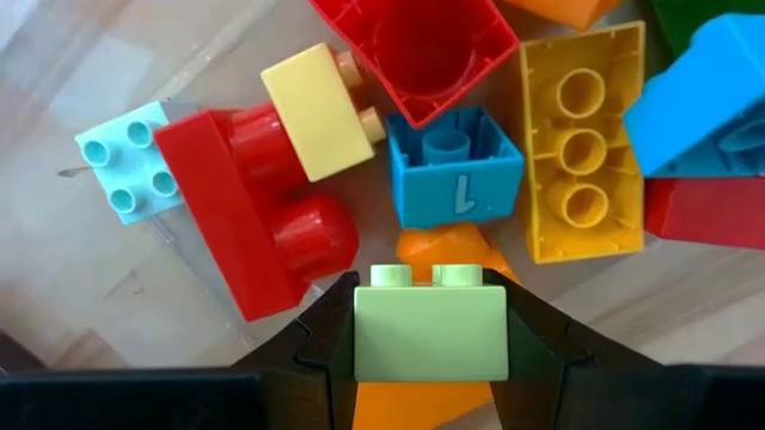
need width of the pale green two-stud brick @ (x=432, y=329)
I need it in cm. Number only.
1.9
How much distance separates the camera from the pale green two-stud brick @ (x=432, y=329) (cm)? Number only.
7.9
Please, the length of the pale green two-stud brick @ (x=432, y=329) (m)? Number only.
0.031
